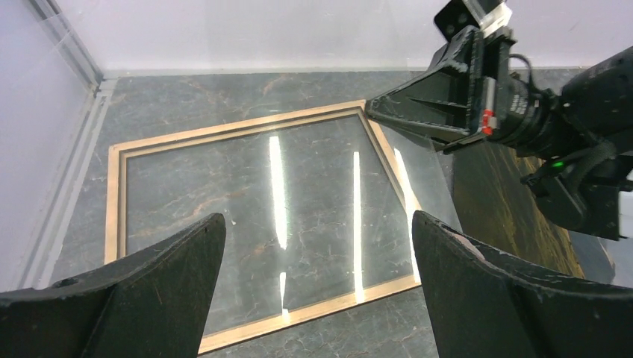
Question: Point column 33, row 62 from point column 269, row 268, distance in centimetres? Just the number.
Answer: 49.6

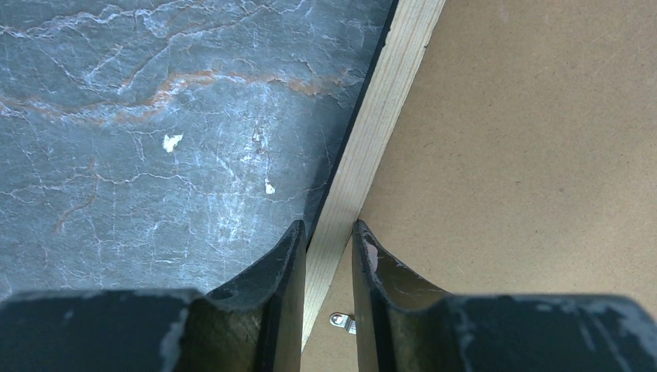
Question: Point column 194, row 242 from point column 601, row 43, distance in centimetres? Just the number.
Answer: 20.0

